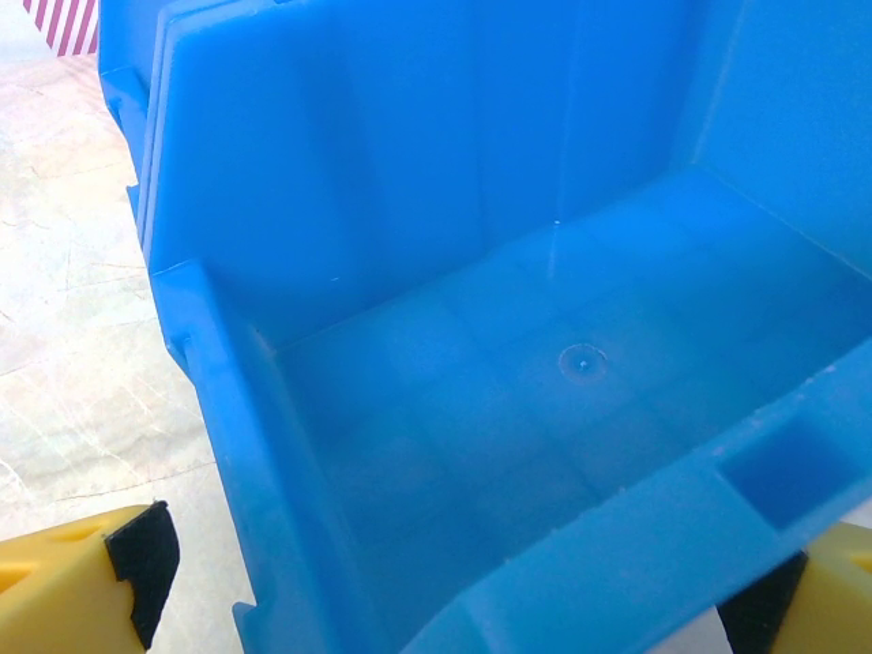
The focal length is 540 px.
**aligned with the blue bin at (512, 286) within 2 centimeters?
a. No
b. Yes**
a

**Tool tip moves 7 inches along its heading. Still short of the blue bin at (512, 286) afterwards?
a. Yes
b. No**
b

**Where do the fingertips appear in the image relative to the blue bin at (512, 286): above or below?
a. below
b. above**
a

